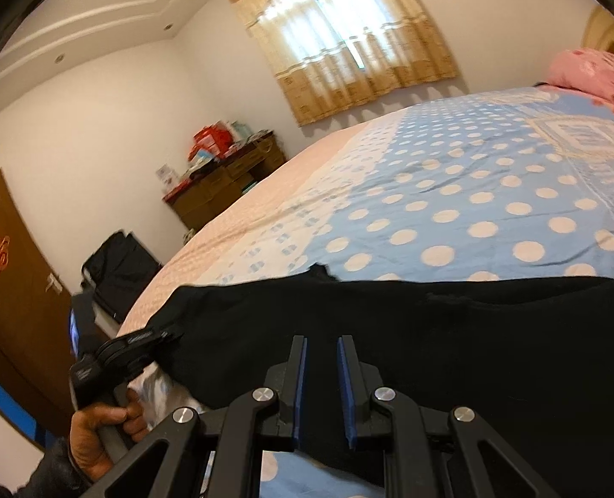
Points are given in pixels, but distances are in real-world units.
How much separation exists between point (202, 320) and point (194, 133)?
2.710 m

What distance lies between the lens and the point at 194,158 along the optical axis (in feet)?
7.398

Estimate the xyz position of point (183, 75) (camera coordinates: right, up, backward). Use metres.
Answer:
(-1.440, 2.060, -2.302)

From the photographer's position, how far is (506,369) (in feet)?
0.338

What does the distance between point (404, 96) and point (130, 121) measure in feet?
8.174

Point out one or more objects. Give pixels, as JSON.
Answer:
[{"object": "pink pillow", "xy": [593, 72]}]

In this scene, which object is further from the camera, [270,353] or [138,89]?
[138,89]

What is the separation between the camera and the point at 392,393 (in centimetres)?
7.0

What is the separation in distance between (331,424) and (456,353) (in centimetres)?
9.0

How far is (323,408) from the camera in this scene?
0.147m

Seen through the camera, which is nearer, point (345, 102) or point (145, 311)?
point (145, 311)

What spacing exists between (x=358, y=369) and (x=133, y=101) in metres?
2.961

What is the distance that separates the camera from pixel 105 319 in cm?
159.9

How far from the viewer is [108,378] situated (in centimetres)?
16.8

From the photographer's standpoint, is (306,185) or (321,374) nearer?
(321,374)

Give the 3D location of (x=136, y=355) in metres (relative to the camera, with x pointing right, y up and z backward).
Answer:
(-0.175, -0.102, -0.207)

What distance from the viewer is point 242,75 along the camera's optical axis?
2.252 metres

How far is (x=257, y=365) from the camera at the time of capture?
20.5 centimetres
